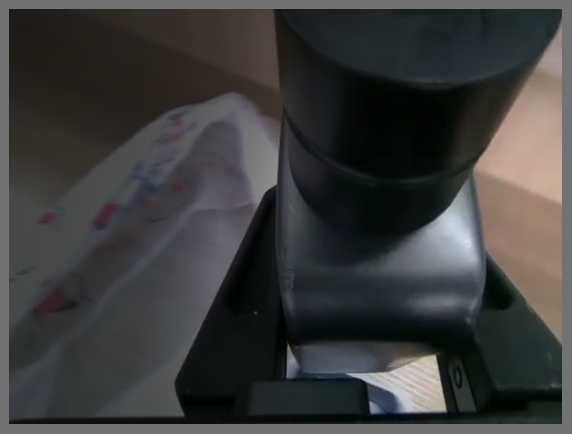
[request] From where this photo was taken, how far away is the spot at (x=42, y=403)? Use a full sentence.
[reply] The depth of the spot at (x=42, y=403) is 332 mm.
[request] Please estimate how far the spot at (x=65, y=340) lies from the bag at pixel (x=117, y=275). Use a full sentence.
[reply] A straight line from the spot at (x=65, y=340) to the bag at pixel (x=117, y=275) would be 69 mm long.
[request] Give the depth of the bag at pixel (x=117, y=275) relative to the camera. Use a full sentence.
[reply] The bag at pixel (x=117, y=275) has a depth from the camera of 388 mm.
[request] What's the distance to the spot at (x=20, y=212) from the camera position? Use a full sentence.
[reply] The picture puts the spot at (x=20, y=212) at a depth of 429 mm.
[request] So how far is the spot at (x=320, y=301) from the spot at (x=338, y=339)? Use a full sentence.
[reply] Measured in 3D, the distance from the spot at (x=320, y=301) to the spot at (x=338, y=339) is 11 mm.
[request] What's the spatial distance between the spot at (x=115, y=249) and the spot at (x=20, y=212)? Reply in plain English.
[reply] Straight-line distance, the spot at (x=115, y=249) to the spot at (x=20, y=212): 127 mm.
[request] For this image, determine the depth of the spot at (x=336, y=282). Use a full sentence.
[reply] The spot at (x=336, y=282) is at a depth of 71 mm.
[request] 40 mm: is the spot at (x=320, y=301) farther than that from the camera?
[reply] yep
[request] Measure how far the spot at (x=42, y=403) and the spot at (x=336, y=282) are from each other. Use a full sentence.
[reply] The distance from the spot at (x=42, y=403) to the spot at (x=336, y=282) is 363 mm.
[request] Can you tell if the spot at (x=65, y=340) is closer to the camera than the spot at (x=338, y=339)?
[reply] nope
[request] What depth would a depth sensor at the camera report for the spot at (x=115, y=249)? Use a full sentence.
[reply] Relative to the camera, the spot at (x=115, y=249) sits at a depth of 390 mm.
